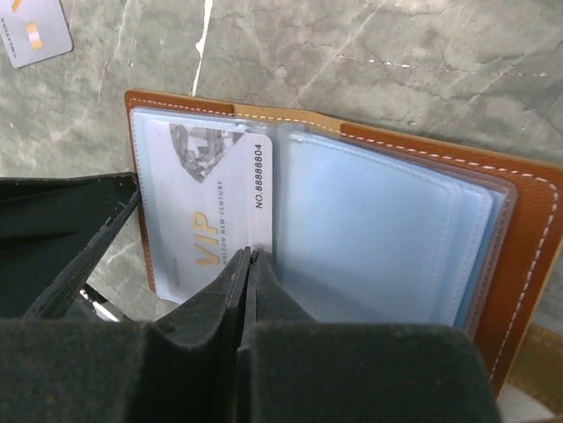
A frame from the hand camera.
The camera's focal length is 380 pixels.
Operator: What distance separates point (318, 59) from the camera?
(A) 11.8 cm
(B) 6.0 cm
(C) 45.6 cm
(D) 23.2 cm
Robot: A
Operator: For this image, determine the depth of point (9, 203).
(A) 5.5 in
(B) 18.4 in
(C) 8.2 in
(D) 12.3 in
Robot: A
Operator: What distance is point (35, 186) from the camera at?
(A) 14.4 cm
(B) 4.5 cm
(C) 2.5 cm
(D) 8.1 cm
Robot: A
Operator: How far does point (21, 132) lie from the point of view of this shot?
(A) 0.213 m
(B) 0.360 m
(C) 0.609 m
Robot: A
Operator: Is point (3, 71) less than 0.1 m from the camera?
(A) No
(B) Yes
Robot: A
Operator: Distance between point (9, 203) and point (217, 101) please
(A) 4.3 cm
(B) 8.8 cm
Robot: B
